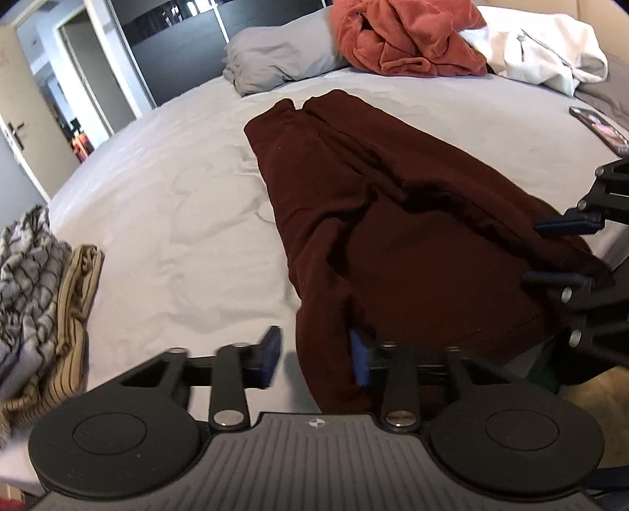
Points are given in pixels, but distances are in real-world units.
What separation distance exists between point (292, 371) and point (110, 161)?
96.4cm

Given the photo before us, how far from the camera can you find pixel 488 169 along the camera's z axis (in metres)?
0.214

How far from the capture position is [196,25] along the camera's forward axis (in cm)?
168.1

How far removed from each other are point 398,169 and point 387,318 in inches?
5.04

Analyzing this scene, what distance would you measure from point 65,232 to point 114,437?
664 millimetres

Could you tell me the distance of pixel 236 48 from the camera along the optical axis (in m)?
0.902

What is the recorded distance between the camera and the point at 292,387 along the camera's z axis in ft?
0.542

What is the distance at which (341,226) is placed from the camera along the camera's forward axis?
0.216m

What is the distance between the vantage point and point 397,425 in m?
0.057

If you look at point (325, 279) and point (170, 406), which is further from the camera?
point (325, 279)

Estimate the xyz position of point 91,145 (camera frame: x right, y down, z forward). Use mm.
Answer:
(-2869, -1496, 2688)

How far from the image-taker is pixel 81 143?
2.622m

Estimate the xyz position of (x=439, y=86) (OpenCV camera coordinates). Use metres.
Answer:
(0.232, -0.336, 0.452)

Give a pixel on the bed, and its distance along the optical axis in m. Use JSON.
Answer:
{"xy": [177, 204], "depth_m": 0.351}

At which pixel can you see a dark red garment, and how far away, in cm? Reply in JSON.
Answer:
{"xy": [393, 220], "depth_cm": 22.5}

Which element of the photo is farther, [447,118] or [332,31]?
[332,31]

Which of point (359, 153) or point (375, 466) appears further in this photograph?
point (359, 153)

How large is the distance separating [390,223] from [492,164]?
15.4 cm

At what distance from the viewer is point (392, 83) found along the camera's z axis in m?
0.501
